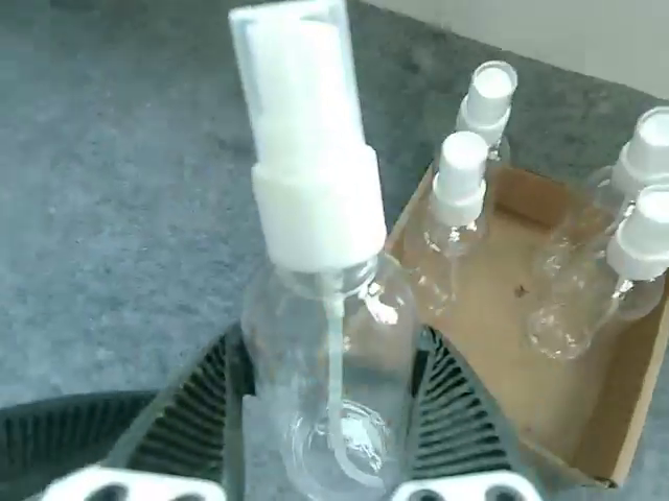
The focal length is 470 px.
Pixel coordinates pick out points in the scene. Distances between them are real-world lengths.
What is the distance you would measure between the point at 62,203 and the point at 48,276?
0.062m

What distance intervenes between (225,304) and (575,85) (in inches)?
12.73

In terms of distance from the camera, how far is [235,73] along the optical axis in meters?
0.414

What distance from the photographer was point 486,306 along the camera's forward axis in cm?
29.9

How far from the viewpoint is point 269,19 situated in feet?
0.234

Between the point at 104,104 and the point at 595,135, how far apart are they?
400 millimetres

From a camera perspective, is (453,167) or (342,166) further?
(453,167)

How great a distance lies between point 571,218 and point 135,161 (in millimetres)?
321

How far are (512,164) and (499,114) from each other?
0.505 ft

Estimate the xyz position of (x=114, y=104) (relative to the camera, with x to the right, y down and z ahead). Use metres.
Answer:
(-0.198, -0.125, 0.404)

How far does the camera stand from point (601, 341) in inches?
11.21

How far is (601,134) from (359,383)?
1.103 ft

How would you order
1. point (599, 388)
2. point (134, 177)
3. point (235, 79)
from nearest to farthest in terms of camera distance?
point (599, 388) < point (134, 177) < point (235, 79)

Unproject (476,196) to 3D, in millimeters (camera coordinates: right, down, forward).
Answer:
(55, -23, 201)

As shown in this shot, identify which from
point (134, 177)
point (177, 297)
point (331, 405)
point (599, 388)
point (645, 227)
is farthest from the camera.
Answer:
point (134, 177)

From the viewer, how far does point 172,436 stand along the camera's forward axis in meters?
0.082

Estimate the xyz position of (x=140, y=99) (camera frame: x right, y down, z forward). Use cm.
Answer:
(-17.7, -13.0, 40.5)

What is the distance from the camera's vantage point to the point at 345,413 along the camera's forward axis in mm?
114

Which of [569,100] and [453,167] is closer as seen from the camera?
[453,167]

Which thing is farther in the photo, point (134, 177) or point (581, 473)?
point (134, 177)

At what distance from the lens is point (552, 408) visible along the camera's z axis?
0.269m

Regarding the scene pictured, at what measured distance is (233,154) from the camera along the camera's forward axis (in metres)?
0.370

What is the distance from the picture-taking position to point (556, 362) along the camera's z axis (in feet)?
0.920
